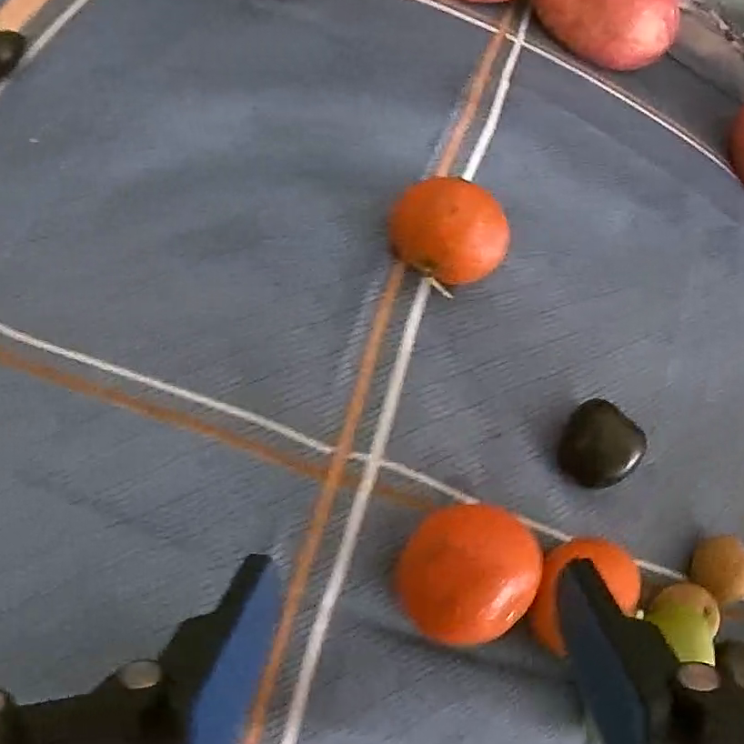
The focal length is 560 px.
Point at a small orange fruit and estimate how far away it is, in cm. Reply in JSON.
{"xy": [467, 575], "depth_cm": 13.5}
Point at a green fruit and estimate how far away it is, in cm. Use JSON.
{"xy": [684, 628], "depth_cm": 14.3}
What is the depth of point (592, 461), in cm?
17.1
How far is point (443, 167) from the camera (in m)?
0.196
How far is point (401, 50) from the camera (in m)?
0.206
